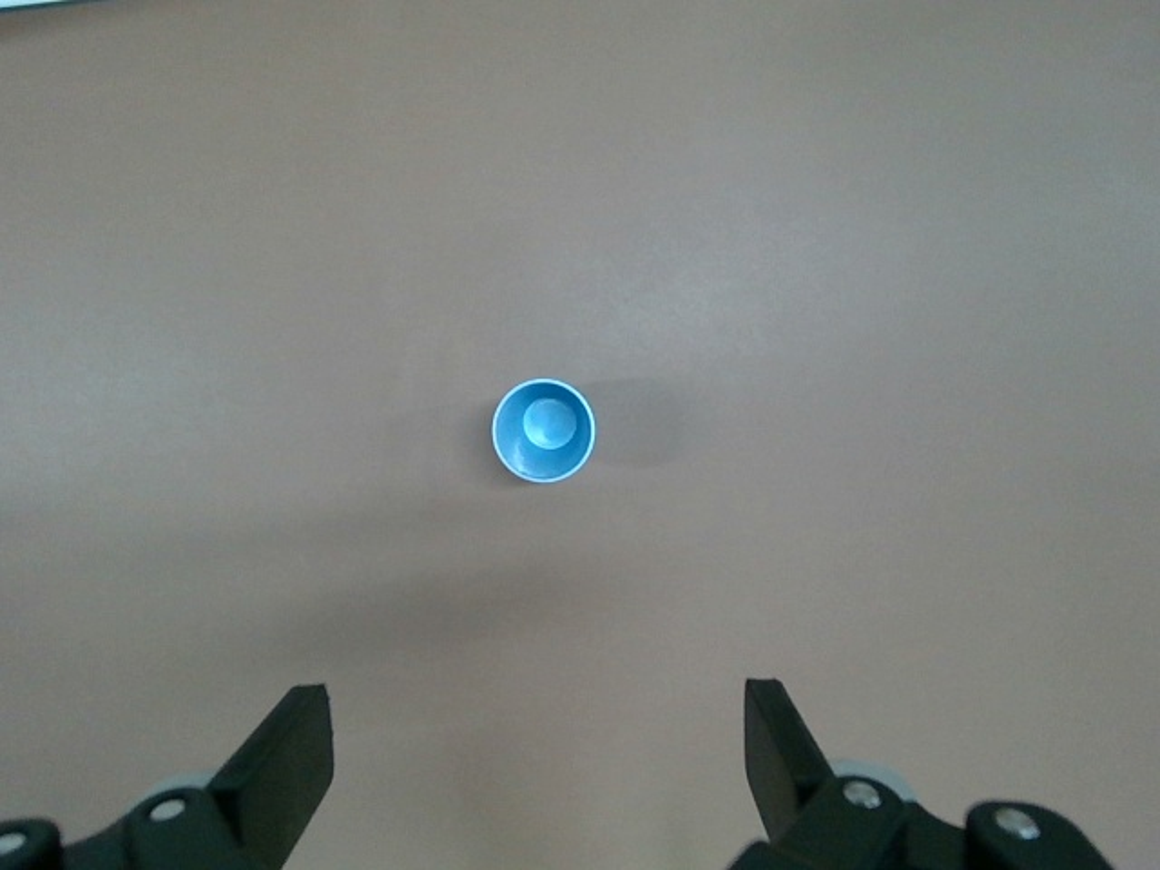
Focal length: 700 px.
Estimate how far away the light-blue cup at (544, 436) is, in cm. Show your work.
Physical span ≈ 8.8 cm
Endpoints: (544, 379), (544, 483)
Span in pixels = 483 − 379 = 104 px
Distance from the camera = focal length × physical span / span in pixels = 700 × 8.8 / 104 = 59.2 cm
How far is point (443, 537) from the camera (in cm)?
64.8
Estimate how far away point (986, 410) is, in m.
0.629
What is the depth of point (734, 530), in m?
0.643
